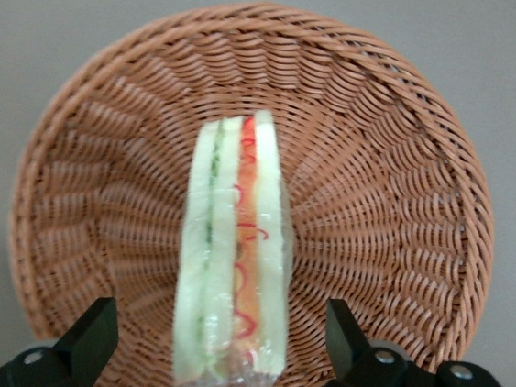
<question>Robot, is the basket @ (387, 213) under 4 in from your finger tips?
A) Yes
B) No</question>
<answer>B</answer>
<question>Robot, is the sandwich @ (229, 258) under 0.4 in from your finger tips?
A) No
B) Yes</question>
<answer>A</answer>
